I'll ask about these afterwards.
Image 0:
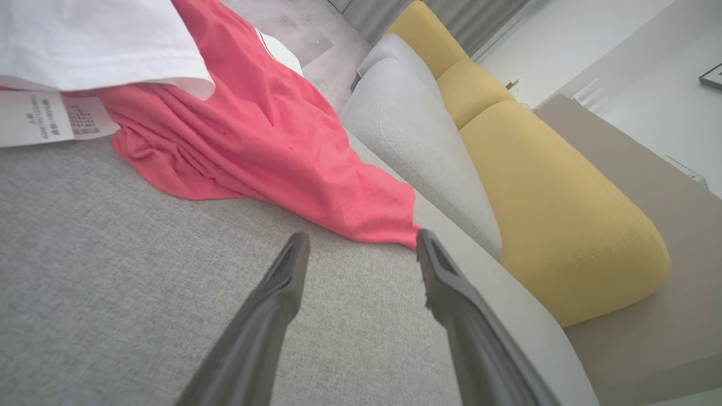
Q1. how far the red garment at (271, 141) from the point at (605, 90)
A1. About 2268 millimeters.

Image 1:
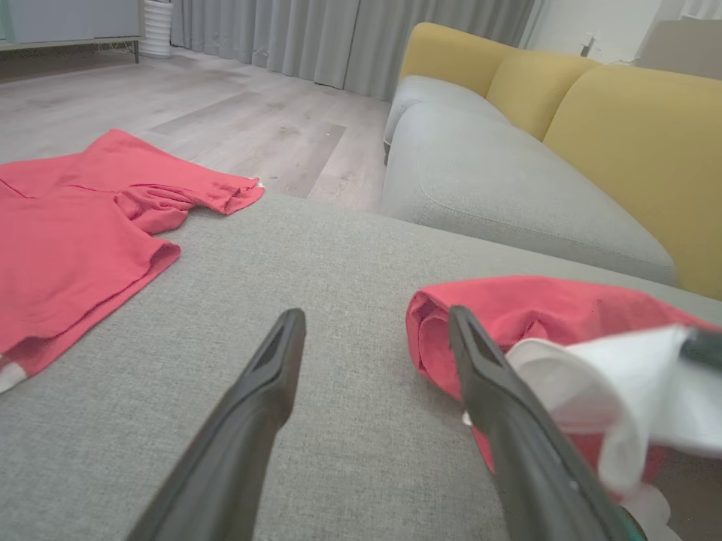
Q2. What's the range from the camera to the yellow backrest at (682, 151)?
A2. About 804 millimeters.

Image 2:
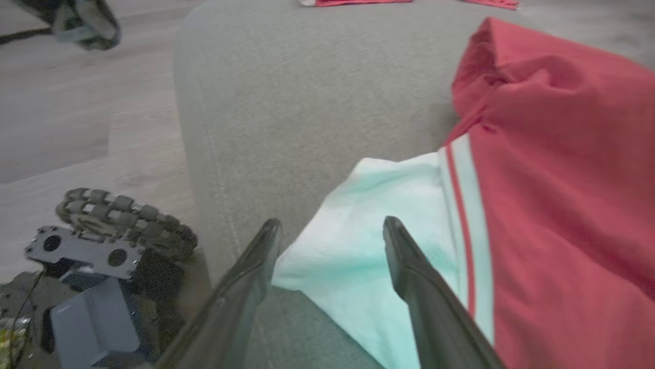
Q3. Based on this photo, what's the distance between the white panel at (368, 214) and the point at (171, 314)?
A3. About 370 millimeters.

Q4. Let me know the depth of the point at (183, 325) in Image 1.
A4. About 238 millimeters.

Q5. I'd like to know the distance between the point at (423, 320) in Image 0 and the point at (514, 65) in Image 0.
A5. About 2742 millimeters.

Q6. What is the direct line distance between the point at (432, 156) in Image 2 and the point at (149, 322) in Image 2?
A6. About 385 millimeters.

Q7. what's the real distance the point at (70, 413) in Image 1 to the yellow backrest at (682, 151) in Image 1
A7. About 1136 millimeters.

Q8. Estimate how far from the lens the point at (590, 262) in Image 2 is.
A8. About 113 millimeters.

